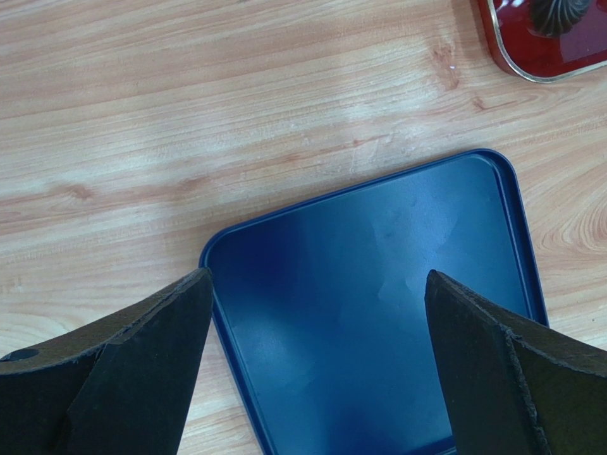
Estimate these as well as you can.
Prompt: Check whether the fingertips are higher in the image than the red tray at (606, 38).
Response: Nope.

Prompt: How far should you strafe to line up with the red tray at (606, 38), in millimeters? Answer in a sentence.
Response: To line the gripper up with the red tray at (606, 38), it needs to move 170 mm to the right.

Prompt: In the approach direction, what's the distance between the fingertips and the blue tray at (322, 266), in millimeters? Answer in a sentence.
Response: Along the gripper's pointing direction, the blue tray at (322, 266) lies ahead of the fingertips by 55 mm.

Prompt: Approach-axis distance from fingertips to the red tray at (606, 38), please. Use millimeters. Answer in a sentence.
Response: In the gripper's forward direction, the gap from the tips to the red tray at (606, 38) measures 164 mm.

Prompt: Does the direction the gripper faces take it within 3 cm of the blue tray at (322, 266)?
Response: nope

